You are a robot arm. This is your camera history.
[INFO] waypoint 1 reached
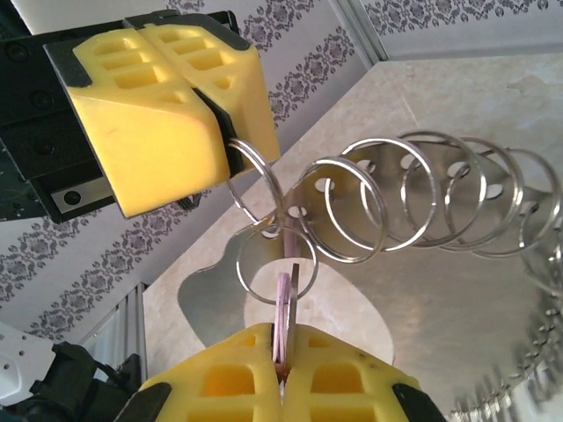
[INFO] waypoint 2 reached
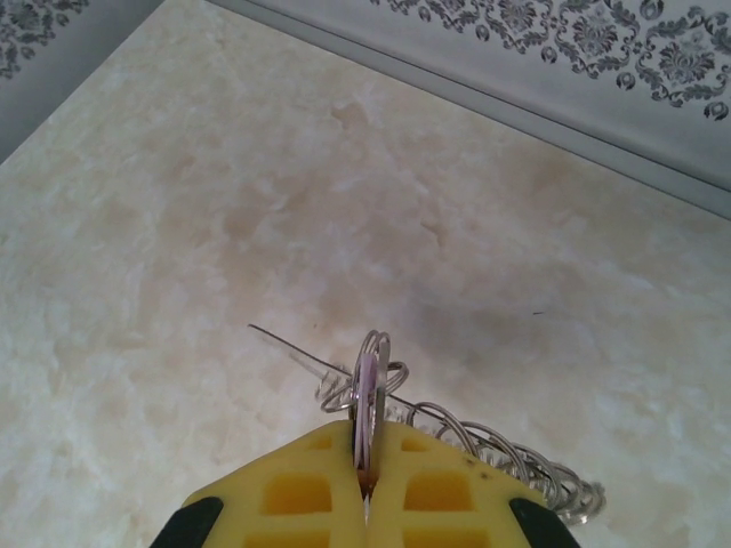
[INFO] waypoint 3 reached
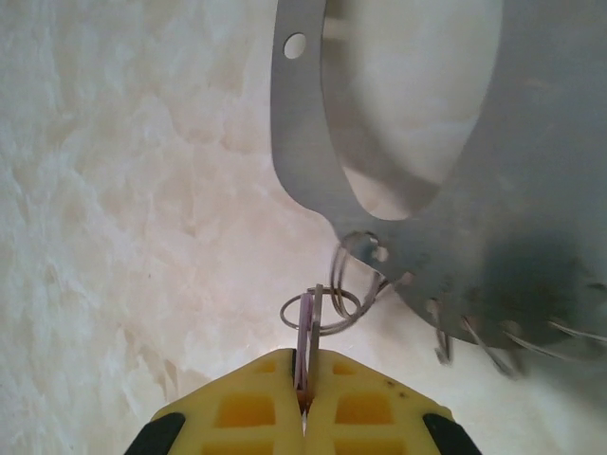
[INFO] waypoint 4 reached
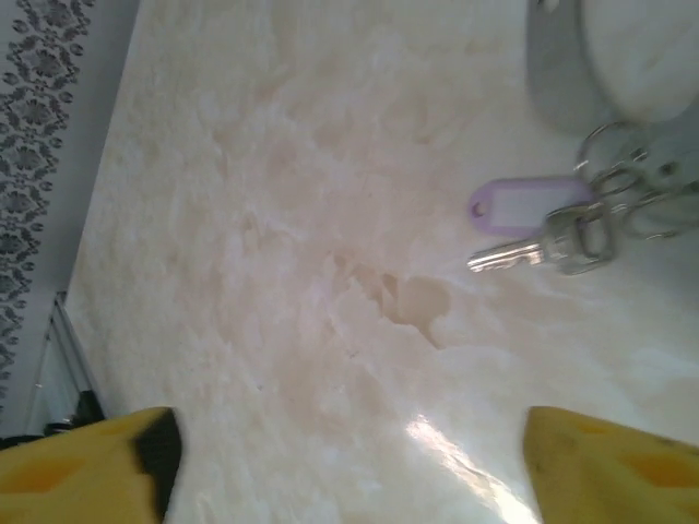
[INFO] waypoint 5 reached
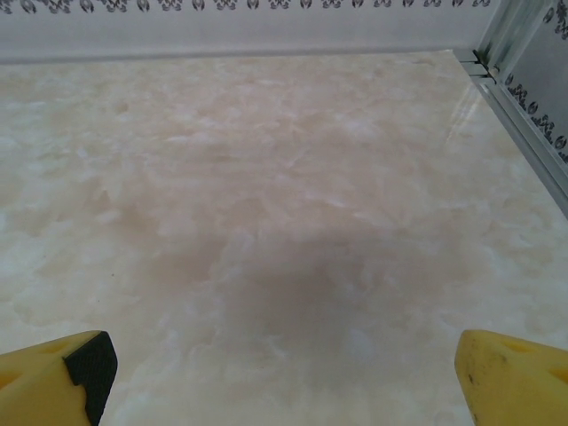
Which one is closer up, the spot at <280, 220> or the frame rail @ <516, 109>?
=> The spot at <280, 220>
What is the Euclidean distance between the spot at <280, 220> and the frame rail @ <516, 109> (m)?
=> 0.329 m
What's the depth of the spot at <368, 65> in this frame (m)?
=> 0.393 m
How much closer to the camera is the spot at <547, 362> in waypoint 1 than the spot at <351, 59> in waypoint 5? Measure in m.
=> 0.158 m
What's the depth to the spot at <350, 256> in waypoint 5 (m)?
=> 0.250 m
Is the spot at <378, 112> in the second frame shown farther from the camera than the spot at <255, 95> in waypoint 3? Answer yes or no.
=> Yes
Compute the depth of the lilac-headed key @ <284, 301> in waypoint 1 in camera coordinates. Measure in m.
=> 0.074 m
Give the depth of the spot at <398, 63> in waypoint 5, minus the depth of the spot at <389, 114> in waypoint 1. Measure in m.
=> -0.180 m
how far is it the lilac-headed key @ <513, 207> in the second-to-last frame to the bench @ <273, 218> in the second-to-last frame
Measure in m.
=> 0.159 m
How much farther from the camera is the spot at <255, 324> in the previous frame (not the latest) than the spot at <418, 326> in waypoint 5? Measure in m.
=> 0.060 m
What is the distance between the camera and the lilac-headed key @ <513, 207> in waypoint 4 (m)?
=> 0.171 m
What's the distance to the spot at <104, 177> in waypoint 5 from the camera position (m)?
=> 0.287 m
